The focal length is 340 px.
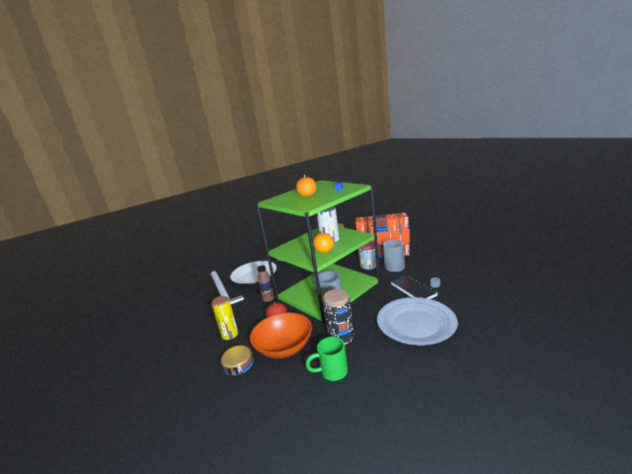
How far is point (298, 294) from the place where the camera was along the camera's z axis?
122.0 cm

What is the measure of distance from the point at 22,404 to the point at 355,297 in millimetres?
1007

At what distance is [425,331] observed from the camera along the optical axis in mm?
959

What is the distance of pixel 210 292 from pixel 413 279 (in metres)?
0.79

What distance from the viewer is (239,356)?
92.1 centimetres

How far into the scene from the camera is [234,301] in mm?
1224

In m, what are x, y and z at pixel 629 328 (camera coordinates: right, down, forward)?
(0.812, 0.237, 0.868)

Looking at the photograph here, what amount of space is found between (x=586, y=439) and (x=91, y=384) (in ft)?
3.91

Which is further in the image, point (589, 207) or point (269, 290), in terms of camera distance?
point (589, 207)

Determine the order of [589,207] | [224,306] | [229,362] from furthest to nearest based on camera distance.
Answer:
1. [589,207]
2. [224,306]
3. [229,362]

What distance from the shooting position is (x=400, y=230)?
1.37 meters

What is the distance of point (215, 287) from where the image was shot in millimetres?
1384

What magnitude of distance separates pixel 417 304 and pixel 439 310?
72 mm

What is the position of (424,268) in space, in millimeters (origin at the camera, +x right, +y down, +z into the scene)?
(419, 120, 1297)

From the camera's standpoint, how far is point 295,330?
1.03 meters

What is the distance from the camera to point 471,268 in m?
1.25

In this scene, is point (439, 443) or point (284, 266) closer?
point (439, 443)
